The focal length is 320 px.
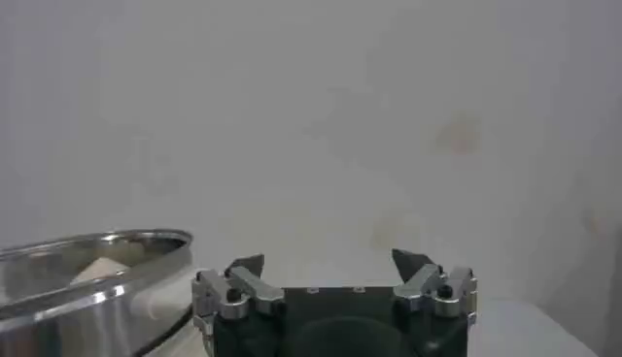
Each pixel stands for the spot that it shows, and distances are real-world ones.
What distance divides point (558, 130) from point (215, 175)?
26.19 inches

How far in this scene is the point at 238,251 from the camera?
0.666 metres

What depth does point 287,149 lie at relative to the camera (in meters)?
0.635

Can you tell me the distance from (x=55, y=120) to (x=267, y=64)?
0.493 m

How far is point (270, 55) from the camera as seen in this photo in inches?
24.44

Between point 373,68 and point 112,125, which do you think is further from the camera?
point 112,125

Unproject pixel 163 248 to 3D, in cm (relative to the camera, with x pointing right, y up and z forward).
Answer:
(-20.9, -9.2, 44.0)

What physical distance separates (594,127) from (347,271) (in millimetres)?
530

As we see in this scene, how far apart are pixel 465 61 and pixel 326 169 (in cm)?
32.7

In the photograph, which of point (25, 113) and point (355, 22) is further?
point (25, 113)

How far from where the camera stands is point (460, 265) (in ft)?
2.026

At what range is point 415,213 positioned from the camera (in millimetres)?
619

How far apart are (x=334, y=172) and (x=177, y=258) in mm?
375

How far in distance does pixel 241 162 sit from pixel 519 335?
57.1 centimetres

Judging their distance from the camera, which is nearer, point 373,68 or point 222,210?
point 373,68

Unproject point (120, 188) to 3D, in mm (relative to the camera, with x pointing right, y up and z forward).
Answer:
(-419, -12, 684)

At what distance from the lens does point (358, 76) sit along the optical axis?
0.606m

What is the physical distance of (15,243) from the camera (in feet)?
2.370

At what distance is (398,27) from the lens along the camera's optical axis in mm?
589

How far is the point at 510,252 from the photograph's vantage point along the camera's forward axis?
606 mm

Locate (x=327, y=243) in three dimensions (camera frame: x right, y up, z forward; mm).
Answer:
(27, -121, 643)
